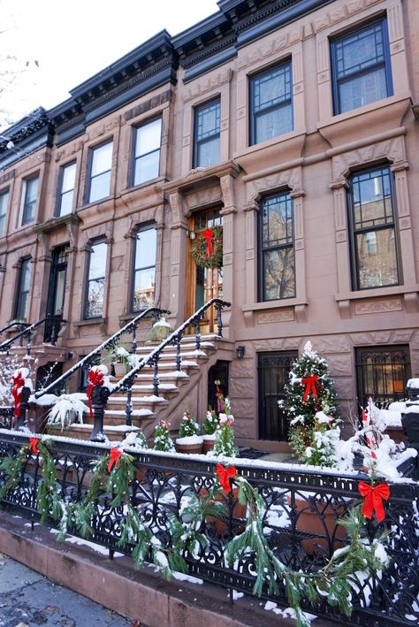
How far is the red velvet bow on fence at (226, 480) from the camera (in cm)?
289.6
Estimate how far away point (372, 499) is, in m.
2.357
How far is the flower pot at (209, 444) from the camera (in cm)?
672.3
